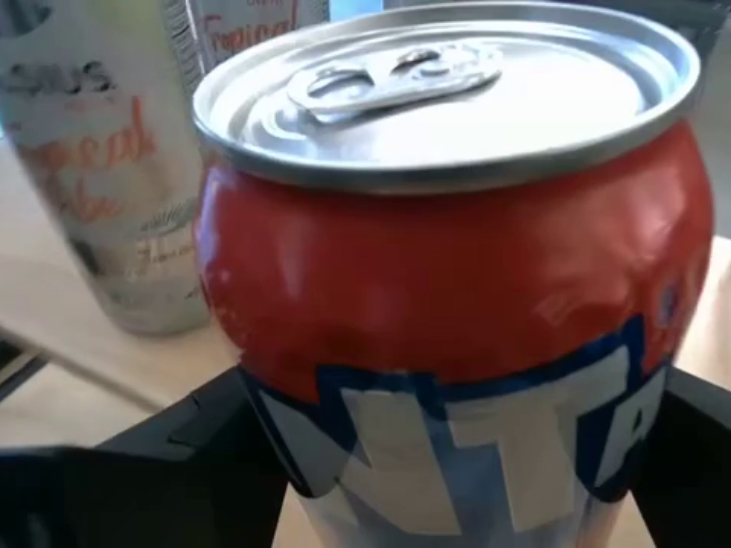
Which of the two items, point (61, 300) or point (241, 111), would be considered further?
point (61, 300)

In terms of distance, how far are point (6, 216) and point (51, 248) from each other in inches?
1.49

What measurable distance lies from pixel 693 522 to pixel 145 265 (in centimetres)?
15.7

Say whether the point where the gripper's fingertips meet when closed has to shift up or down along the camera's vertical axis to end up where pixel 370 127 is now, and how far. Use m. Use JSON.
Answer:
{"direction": "up", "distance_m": 0.037}

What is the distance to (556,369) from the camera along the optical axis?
53 mm

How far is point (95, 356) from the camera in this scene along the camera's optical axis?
19.1cm

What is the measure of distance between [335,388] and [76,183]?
0.119 metres

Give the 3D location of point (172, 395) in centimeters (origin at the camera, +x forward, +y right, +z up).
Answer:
(17.8, -6.6, -4.2)

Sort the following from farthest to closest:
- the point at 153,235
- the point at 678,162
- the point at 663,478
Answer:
the point at 153,235 > the point at 663,478 > the point at 678,162

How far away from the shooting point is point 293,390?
0.061 m

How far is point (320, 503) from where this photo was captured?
74 millimetres

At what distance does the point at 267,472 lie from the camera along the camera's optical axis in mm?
78

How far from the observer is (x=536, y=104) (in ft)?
0.202

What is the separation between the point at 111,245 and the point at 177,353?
51 millimetres

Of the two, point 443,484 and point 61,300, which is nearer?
point 443,484

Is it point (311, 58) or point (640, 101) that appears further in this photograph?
point (311, 58)

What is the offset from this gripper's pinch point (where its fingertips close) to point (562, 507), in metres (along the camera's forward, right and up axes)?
(-0.041, 0.006, -0.014)

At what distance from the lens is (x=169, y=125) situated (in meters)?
0.142

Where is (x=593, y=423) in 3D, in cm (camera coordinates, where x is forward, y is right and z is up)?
(5.9, 2.8, -1.9)

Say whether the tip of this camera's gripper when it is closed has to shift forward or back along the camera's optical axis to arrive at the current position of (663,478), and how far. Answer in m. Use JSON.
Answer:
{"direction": "back", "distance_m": 0.032}

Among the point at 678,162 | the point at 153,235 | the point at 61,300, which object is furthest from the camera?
the point at 61,300

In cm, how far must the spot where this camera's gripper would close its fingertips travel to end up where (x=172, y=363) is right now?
12.2

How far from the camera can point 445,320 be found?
0.052 meters

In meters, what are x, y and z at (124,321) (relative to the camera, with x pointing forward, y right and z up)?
(0.191, -0.089, -0.018)

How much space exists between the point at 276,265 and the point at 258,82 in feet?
0.111

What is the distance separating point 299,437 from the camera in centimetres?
6.6
